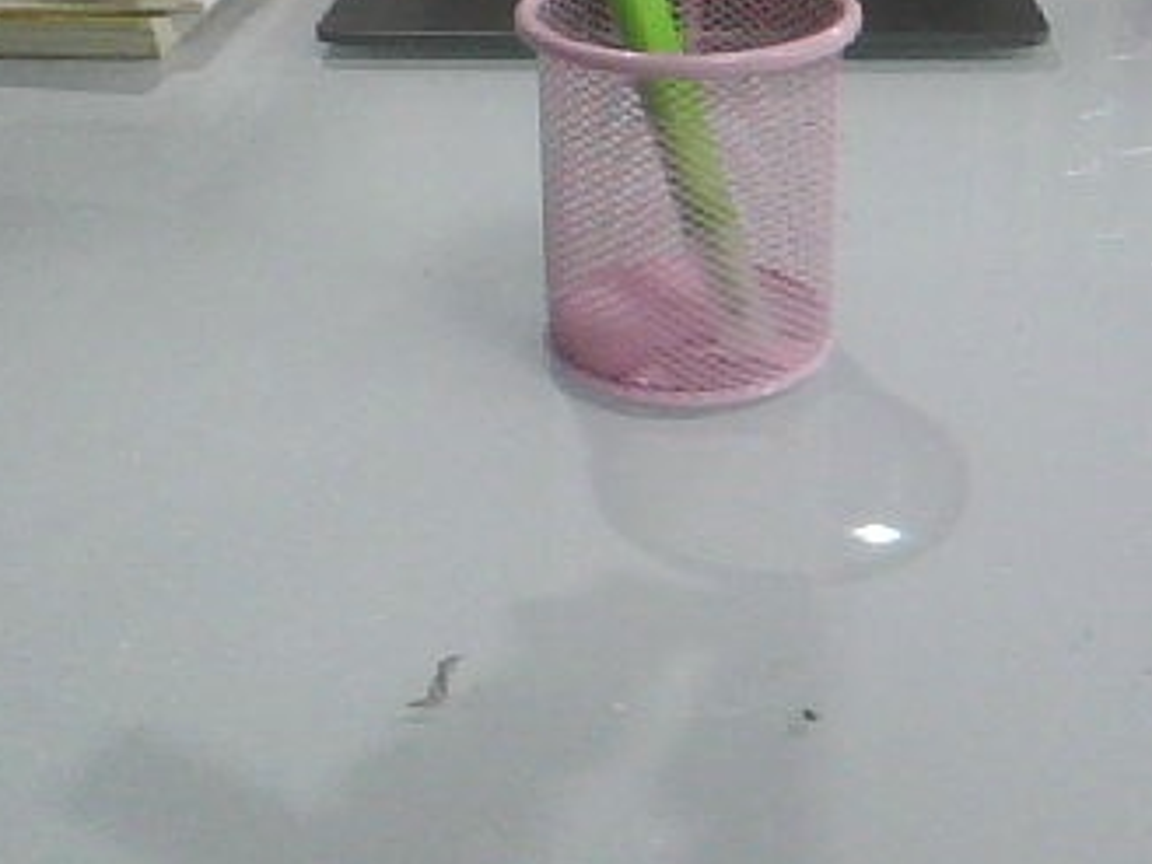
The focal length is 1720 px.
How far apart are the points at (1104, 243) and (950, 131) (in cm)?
10.8
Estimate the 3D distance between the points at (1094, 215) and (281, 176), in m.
0.280
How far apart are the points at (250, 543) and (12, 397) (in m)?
0.106
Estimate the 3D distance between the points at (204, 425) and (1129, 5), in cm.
48.2
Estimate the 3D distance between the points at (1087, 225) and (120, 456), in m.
0.306
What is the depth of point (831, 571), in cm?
39.4
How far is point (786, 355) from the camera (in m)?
0.456
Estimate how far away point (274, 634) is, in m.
0.374
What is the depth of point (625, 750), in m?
0.342
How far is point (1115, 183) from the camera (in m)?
0.593
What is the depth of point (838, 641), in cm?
37.0
